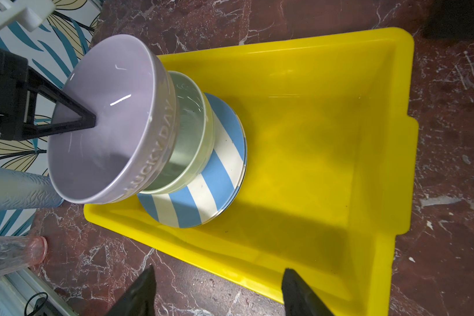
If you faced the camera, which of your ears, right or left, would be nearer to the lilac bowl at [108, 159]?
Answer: right
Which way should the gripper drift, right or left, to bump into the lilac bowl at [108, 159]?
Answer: left
